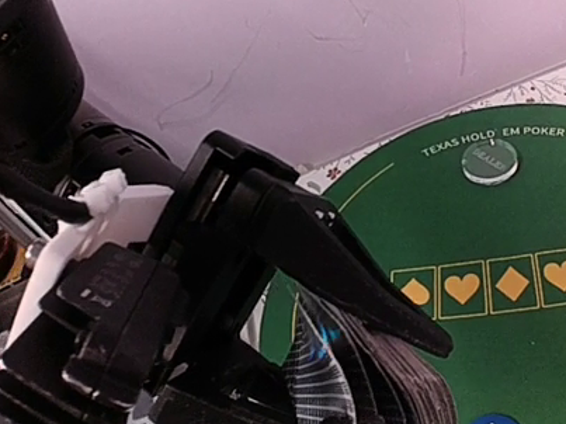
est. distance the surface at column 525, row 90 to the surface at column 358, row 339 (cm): 51.5
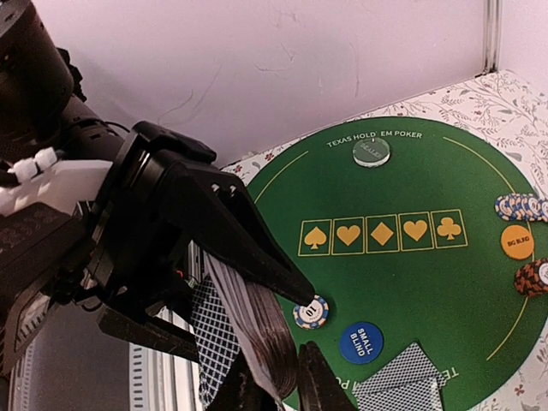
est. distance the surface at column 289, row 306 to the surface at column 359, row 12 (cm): 49.3
